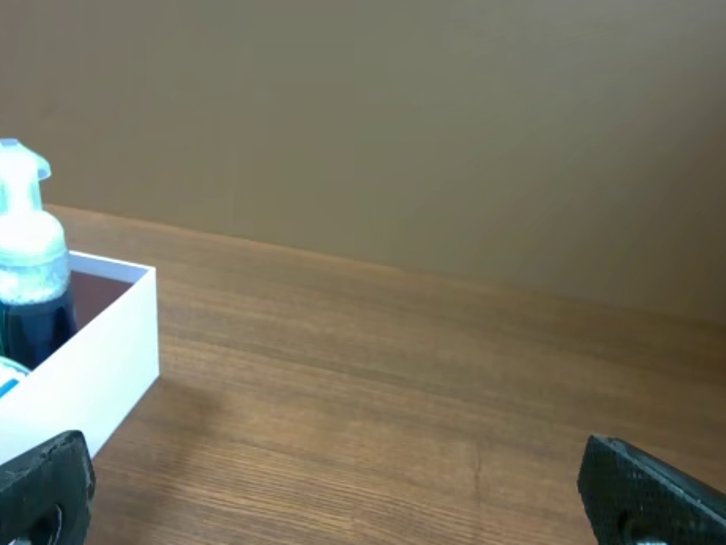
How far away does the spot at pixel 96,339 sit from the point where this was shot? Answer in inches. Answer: Approximately 11.3 inches.
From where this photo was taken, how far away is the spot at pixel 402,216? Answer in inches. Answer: Looks like 24.3 inches.
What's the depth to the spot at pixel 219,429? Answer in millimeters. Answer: 351 millimeters from the camera.
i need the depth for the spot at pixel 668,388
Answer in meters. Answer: It's about 0.488 meters away.
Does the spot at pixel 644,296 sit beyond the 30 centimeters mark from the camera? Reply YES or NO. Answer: YES
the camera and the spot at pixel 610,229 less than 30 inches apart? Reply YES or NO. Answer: YES
